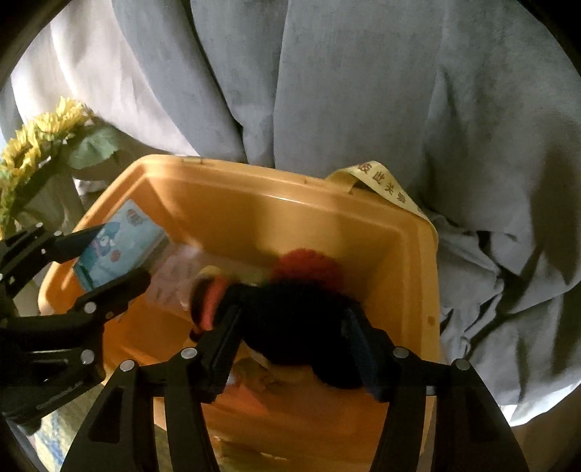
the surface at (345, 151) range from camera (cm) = 15.8
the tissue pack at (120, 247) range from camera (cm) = 11.1
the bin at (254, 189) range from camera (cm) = 17.8
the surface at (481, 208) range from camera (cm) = 16.5
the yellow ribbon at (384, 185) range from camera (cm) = 14.6
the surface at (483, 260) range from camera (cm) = 20.0
